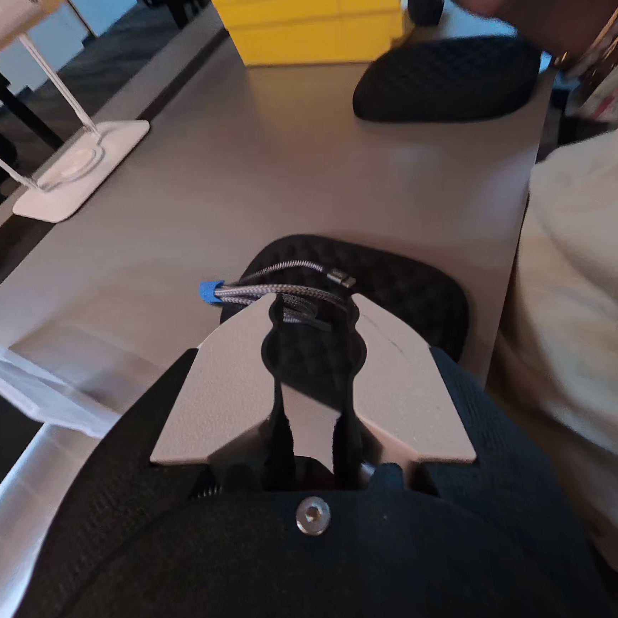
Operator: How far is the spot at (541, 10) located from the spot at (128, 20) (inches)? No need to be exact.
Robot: It comes to 214in.
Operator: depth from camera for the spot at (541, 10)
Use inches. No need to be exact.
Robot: Somewhere near 10in.
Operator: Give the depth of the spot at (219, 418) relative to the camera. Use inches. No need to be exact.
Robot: About 3in.
